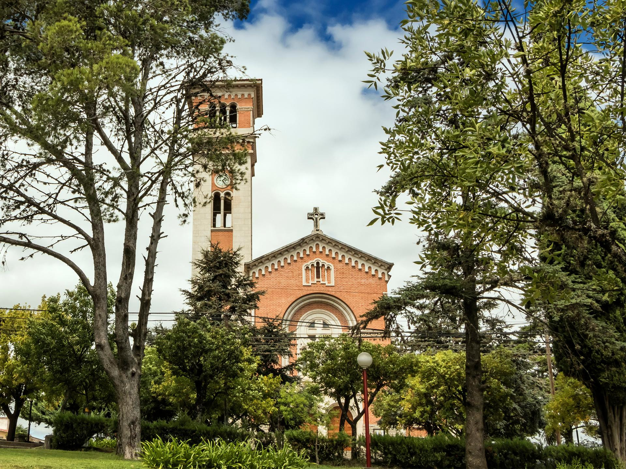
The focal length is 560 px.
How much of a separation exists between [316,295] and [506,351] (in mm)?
14411

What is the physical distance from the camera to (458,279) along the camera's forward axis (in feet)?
51.9

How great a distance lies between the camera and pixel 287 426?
2742 centimetres

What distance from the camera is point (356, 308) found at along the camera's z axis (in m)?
34.7

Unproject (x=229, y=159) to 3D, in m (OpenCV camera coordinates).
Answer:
(-2.17, -1.95, 14.61)

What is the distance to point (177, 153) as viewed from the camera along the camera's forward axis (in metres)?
14.2

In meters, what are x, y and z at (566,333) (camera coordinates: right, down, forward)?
(8.20, 3.19, 18.08)

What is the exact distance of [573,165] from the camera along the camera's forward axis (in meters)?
7.31

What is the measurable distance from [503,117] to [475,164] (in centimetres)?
158

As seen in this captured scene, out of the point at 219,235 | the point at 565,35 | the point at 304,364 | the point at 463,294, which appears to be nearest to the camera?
the point at 565,35

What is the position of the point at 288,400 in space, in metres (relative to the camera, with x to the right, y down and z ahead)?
(-0.99, 6.79, 22.92)

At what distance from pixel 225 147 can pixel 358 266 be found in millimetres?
22382

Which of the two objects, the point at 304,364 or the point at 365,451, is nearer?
the point at 365,451

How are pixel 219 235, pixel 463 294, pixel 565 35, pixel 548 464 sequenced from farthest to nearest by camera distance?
pixel 219 235, pixel 548 464, pixel 463 294, pixel 565 35

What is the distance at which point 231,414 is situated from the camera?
84.5 feet

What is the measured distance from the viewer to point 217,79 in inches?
620

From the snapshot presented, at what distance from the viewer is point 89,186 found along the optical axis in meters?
12.9

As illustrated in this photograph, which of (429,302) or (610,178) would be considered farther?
(429,302)

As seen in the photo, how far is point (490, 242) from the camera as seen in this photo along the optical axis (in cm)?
775

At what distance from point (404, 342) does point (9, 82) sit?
1308cm

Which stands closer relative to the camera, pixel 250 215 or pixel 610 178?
pixel 610 178

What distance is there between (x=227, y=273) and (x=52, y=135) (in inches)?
761

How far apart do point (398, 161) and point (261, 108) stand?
36649 millimetres
